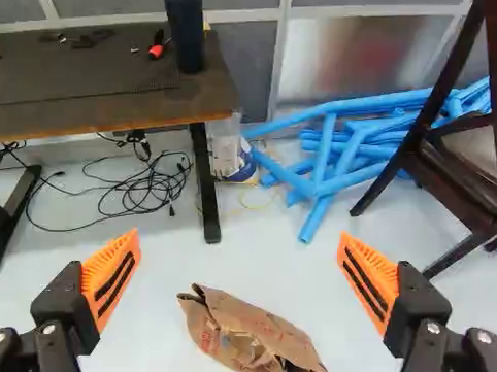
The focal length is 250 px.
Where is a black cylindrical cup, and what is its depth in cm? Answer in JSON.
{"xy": [183, 2], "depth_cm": 52.0}
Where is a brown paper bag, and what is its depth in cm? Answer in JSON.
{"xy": [249, 339], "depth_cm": 55.2}
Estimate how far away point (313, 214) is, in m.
1.052
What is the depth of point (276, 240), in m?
1.049
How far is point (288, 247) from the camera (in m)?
1.028
